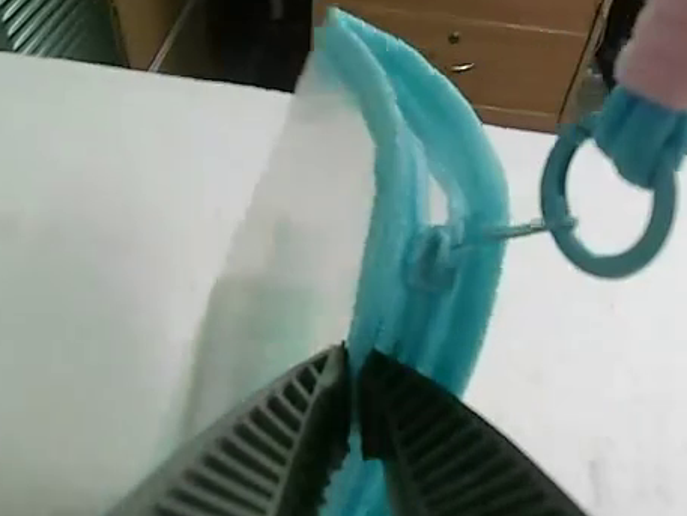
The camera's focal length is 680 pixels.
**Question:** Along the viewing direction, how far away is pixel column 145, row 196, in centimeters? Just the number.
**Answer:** 39.5

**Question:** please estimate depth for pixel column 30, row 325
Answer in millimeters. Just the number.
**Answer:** 342

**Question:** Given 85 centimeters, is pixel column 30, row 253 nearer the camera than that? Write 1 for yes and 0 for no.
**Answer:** 1

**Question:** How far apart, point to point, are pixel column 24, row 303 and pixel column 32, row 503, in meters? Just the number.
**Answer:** 0.102

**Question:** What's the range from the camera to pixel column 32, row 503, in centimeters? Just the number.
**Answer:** 29.1

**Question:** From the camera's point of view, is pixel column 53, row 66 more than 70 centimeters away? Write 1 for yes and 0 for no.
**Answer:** 0

